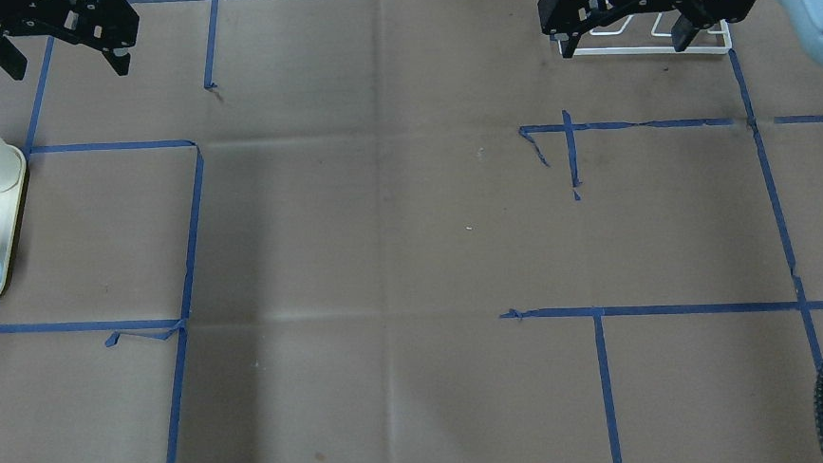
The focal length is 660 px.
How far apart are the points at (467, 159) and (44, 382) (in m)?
0.577
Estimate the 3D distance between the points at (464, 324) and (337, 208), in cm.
21.1
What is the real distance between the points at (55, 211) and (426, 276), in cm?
48.9
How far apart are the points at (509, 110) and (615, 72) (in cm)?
15.9
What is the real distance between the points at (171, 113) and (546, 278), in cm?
53.9
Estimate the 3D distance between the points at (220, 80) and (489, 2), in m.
0.400
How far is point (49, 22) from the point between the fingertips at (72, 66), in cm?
8.7
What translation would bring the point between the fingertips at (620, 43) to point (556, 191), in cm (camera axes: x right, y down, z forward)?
2.8, 14.4, 28.4
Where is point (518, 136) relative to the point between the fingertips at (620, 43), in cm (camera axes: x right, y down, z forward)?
-1.3, 7.3, 31.6
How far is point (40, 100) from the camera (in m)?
0.941
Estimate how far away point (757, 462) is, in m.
0.707
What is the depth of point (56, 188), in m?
0.876
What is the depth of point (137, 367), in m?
0.776
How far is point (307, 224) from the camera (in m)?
0.838
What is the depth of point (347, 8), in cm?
97.2
